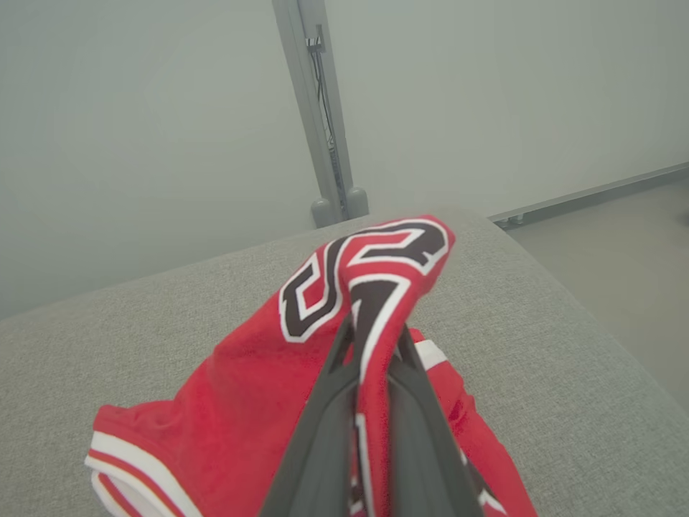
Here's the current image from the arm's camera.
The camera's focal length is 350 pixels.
Need depth of the upright post seen at (329, 143) from the camera. Report lengths in meters.
=> 0.59 m
What's the camera-distance offset of the point at (525, 183) beyond the point at (88, 233), in meters?
=> 0.15 m
How far away from the viewer does the point at (122, 229) sit, in meters?
=> 0.60 m
Which lies at the greater depth: the point at (103, 171) or the point at (29, 319)?
=> the point at (103, 171)
